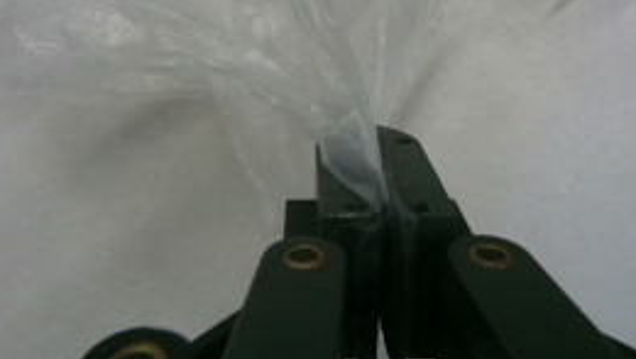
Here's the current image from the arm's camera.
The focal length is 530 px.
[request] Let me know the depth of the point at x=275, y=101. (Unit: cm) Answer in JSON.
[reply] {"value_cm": 13.0}
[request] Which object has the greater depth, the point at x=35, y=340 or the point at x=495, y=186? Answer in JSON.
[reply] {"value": "point at x=495, y=186"}
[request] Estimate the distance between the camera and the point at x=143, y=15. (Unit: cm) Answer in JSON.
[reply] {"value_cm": 14.5}
